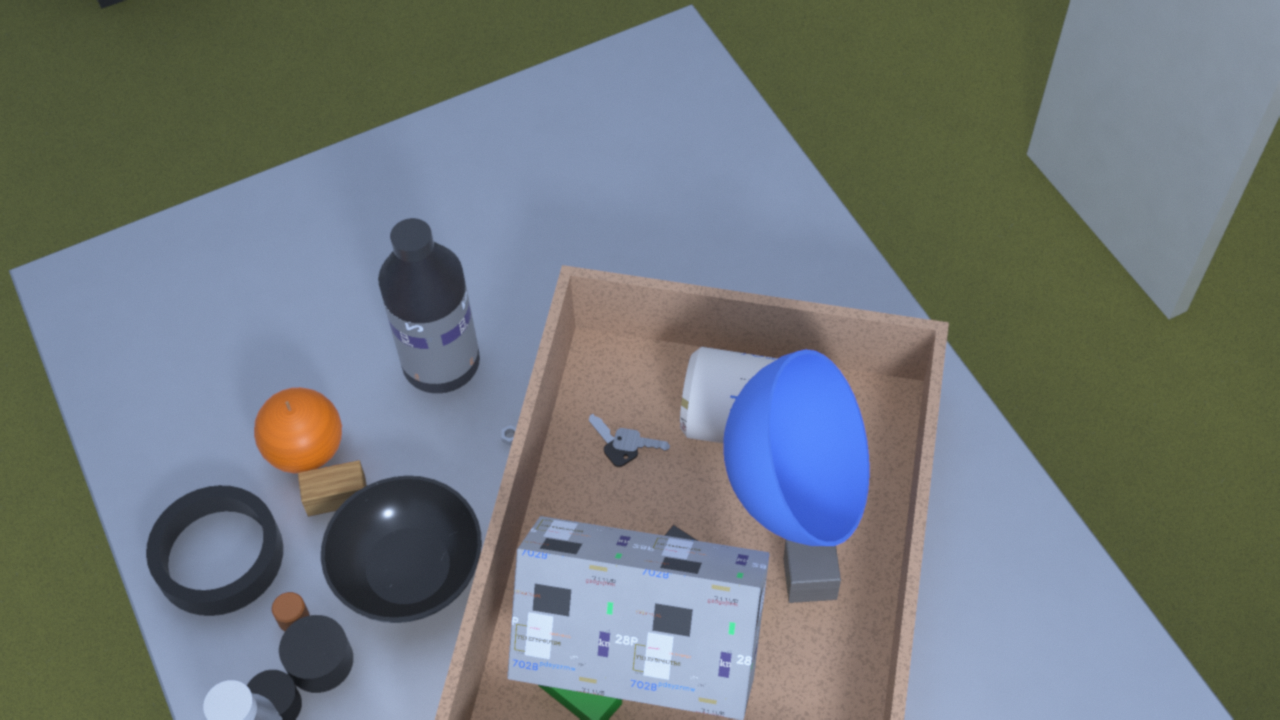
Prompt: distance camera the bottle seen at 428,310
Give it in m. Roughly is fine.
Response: 1.15 meters

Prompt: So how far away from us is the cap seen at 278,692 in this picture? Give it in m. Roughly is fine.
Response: 1.09 meters

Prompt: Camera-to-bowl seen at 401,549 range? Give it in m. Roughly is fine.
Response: 1.17 meters

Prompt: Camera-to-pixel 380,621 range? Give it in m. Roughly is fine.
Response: 1.11 meters

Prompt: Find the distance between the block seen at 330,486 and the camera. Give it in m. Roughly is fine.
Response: 1.17 meters

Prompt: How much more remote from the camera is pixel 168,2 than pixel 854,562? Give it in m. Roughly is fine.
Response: 1.63 meters

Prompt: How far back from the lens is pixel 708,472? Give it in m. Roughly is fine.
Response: 1.20 meters

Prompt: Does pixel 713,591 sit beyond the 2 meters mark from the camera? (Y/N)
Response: N

